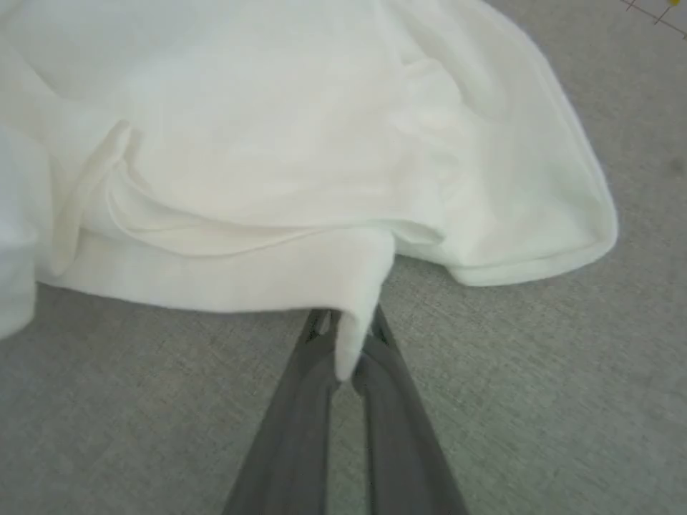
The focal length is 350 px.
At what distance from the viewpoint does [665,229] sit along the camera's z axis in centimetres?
13.8

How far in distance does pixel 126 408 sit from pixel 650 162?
0.727 feet

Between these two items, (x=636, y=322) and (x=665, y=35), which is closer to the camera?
(x=636, y=322)

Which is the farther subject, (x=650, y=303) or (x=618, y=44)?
(x=618, y=44)

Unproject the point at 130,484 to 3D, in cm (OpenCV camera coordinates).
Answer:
(-6.4, 6.8, 10.1)

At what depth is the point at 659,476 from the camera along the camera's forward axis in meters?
0.105

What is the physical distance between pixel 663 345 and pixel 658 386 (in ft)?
0.048

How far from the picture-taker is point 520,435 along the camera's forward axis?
10.5cm

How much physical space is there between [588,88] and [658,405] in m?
0.136

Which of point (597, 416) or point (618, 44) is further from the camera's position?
point (618, 44)

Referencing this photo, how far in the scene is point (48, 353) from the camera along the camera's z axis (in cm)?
11.1

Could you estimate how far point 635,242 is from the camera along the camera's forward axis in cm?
13.4

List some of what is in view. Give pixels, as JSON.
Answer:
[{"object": "shirt", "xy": [303, 144]}]

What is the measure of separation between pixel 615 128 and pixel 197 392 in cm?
19.8

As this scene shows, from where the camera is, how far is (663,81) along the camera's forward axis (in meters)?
0.172

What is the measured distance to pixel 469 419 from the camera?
0.106m

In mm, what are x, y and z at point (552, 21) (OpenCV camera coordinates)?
(109, -123, 181)

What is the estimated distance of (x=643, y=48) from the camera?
0.181 metres
